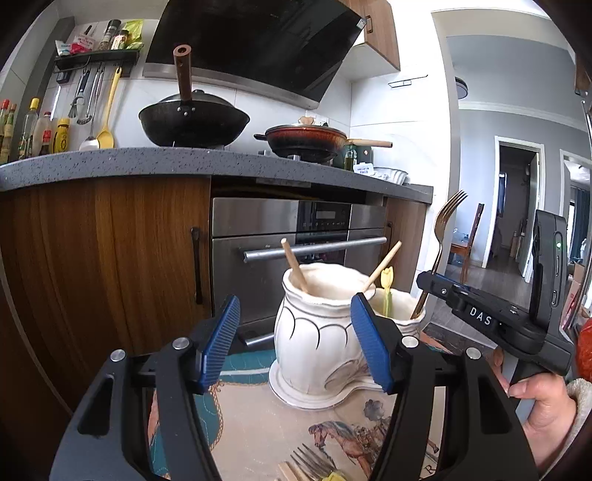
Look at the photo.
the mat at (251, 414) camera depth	191 mm
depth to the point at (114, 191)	278 mm
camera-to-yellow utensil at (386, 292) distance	263 mm
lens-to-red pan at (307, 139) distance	734 mm
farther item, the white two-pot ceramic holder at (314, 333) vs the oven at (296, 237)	The oven
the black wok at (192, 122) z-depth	484 mm
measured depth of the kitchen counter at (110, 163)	244 mm
